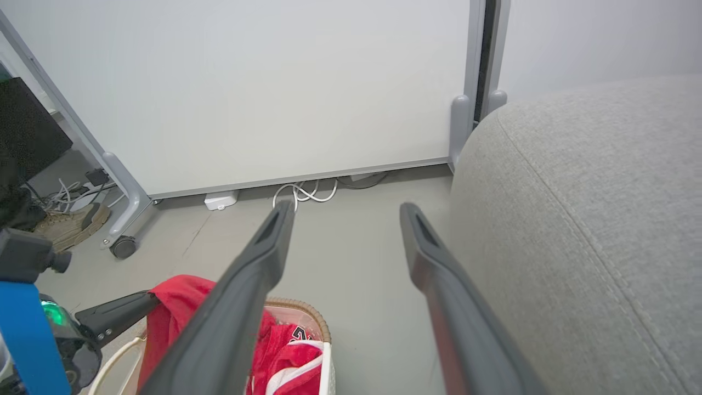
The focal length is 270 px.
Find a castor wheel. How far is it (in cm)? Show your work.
Position in the image: (123, 248)
Opposite edges: (115, 256), (133, 237)
Size in pixels = √((133 - 115)² + (256 - 237)²) = 26 px
Actual size ≈ 6.7 cm
Distance from the camera = focal length × actual size / size in pixels = 270 × 6.7 / 26 = 69.6 cm
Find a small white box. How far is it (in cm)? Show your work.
Position in the image: (218, 199)
Opposite edges: (204, 203), (237, 198)
Size in pixels = √((237 - 204)² + (203 - 198)²) = 33 px
Actual size ≈ 9.8 cm
Distance from the camera = focal length × actual size / size in pixels = 270 × 9.8 / 33 = 80.2 cm
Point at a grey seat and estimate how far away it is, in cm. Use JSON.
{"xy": [576, 240], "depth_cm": 17.6}
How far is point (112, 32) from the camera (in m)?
0.531
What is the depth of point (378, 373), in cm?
42.3
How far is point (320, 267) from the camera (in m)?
0.600
